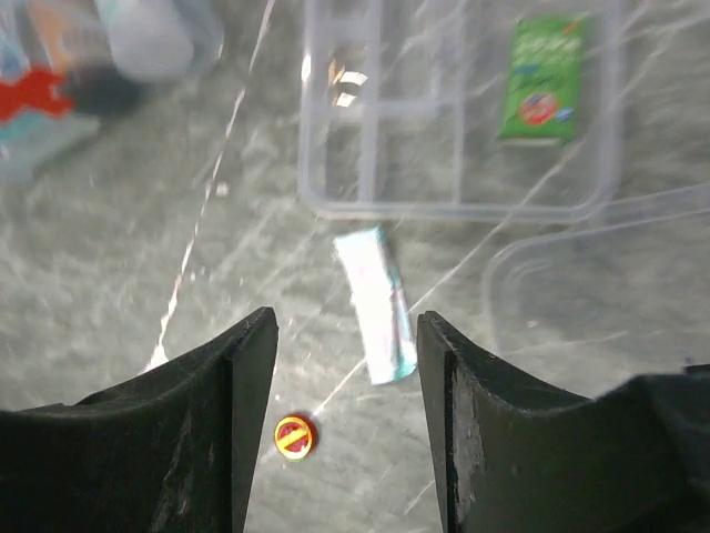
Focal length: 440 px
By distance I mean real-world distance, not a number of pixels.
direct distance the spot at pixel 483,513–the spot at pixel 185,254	26 centimeters
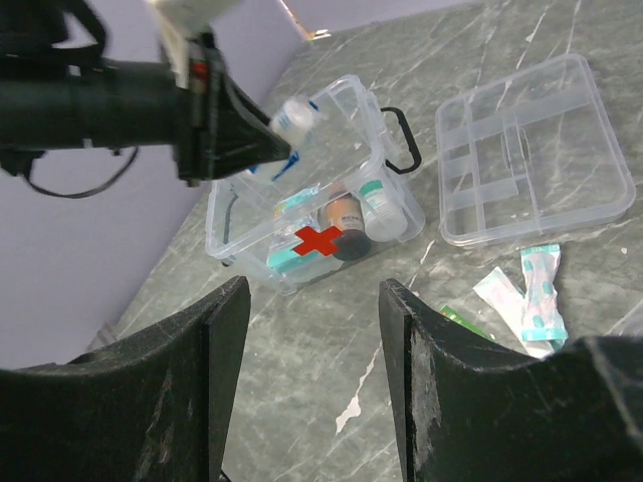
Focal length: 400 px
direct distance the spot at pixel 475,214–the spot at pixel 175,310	47 centimeters
